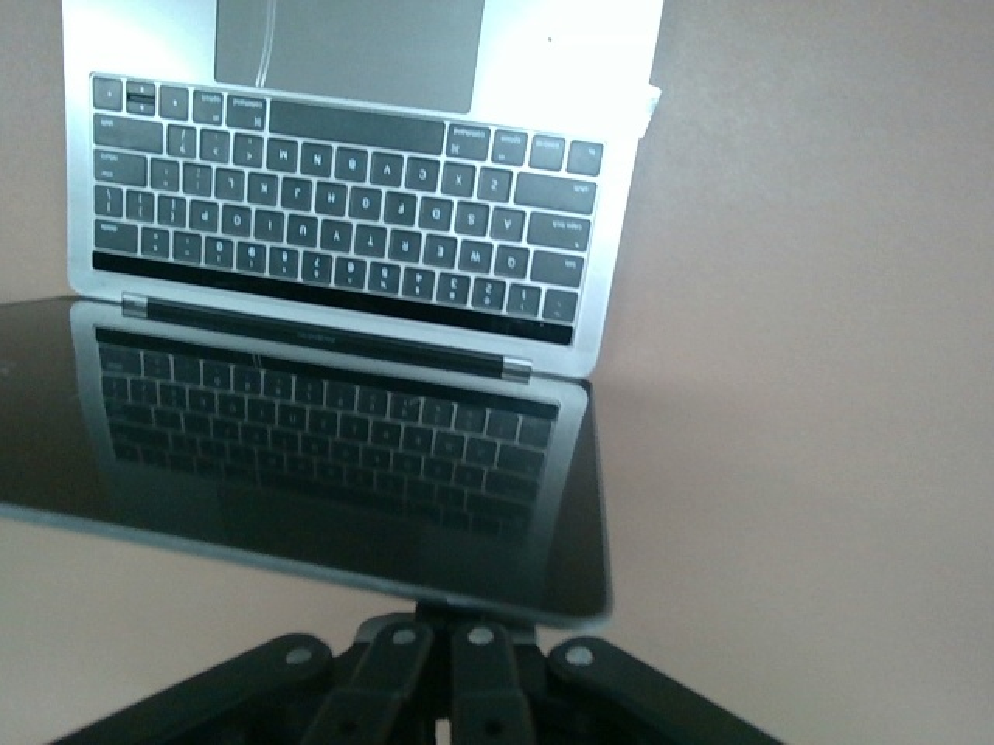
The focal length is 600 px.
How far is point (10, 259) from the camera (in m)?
0.346
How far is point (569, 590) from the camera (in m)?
0.140
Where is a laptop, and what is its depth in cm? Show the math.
Location: (401, 171)
Opposite edges: (69, 189), (628, 189)
Span in the image = 628 - 69 = 559 px
Actual span: about 30.3 cm
Depth = focal length * actual span / span in the image = 600 * 30.3 / 559 = 32.5 cm
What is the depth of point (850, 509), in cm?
32.3
